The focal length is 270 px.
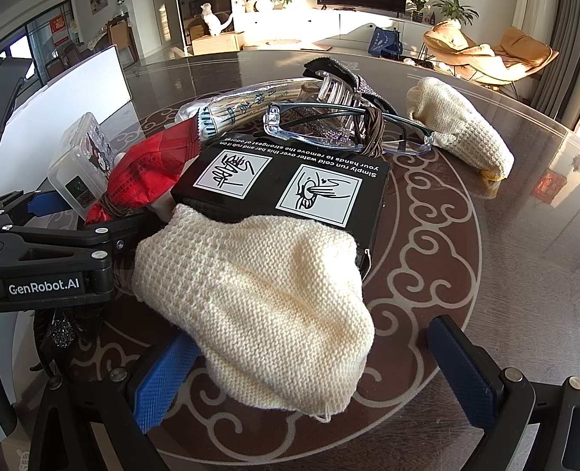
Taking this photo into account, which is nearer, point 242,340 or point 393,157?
point 242,340

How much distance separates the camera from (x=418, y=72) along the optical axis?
311 millimetres

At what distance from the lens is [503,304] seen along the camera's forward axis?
0.348ft

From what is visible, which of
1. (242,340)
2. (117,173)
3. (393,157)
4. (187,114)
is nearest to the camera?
(242,340)

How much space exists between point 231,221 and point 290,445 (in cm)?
9.8

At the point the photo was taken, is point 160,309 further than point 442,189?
No

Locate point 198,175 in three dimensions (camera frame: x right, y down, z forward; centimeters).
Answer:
(-4.6, -3.0, 12.6)

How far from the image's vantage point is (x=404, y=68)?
318 mm

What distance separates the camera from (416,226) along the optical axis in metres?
0.141

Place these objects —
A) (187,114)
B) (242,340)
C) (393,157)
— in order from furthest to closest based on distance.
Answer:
(393,157) > (187,114) > (242,340)

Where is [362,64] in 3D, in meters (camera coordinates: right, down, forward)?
(0.102, -0.255, 0.325)

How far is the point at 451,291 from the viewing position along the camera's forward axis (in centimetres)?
11.5

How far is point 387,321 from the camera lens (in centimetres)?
11.1

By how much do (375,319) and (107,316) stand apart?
14.4cm

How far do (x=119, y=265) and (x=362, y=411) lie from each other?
0.506ft

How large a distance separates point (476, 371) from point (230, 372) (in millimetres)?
79

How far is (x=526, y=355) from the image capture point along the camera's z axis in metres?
0.086

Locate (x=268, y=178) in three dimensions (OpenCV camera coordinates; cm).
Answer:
(-1.0, -2.6, 12.0)

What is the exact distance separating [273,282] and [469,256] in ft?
0.381

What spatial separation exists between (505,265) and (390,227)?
3.06 inches

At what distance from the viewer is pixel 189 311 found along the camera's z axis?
0.081 meters

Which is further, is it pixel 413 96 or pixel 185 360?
pixel 413 96

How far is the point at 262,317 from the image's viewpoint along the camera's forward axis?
0.076m
